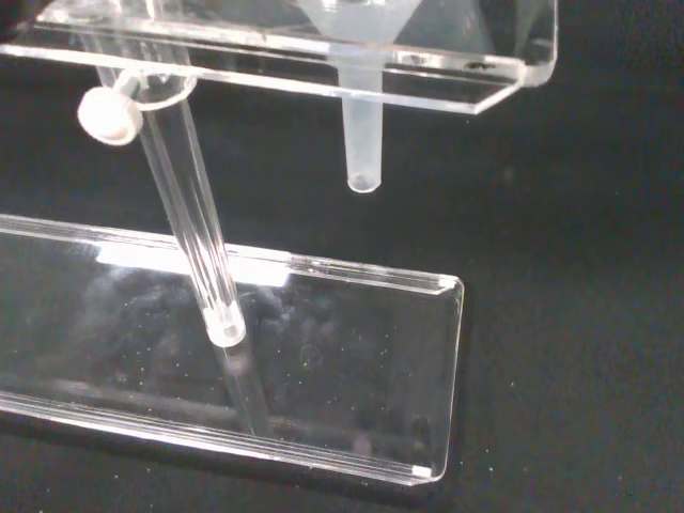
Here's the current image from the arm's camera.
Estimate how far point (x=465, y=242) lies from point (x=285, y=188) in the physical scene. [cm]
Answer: Approx. 10 cm
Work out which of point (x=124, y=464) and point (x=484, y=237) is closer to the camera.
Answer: Point (x=124, y=464)
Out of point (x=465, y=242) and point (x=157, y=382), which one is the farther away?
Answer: Point (x=465, y=242)
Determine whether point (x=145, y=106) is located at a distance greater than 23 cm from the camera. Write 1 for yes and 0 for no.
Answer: 0
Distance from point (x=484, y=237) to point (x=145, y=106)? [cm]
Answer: Approx. 20 cm
